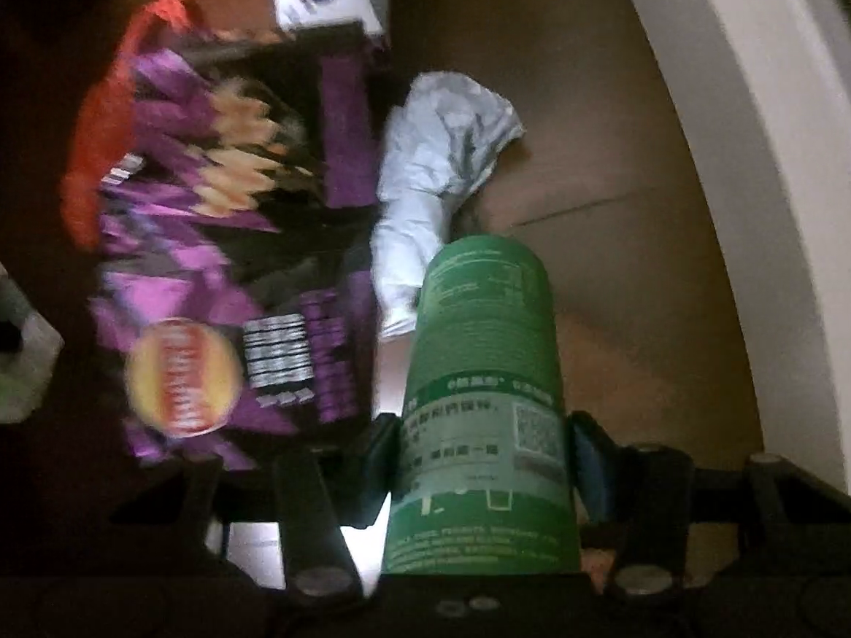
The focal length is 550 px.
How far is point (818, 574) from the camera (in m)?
0.050
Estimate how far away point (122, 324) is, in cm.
22.0
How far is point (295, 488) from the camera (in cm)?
8.0
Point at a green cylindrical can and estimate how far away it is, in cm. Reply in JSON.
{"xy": [483, 483], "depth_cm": 9.9}
